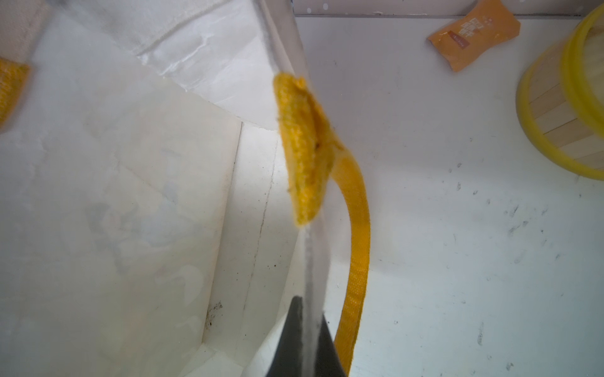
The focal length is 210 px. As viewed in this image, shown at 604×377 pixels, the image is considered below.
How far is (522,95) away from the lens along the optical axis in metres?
0.252

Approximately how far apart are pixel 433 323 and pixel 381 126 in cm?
22.7

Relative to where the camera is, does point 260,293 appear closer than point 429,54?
Yes

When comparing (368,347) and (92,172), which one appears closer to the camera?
(92,172)

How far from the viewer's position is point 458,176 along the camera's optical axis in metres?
0.257

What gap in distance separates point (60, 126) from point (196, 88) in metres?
0.087

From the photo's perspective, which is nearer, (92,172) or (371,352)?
(92,172)

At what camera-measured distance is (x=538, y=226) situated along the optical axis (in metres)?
0.233

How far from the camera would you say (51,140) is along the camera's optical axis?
0.433 ft

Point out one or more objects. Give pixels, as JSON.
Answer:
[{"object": "yellow handle", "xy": [355, 245]}]

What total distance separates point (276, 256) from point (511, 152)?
1.019 ft

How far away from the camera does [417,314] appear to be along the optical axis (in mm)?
239

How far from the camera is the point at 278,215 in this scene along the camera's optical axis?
28.6cm

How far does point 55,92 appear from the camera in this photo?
0.402 feet

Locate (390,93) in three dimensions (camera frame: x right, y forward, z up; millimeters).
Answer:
(121, 292, 120)

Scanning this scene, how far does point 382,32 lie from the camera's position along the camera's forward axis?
0.312 meters

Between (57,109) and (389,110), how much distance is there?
0.316 meters

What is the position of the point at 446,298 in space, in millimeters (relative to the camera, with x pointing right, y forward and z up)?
(162, 237, -117)
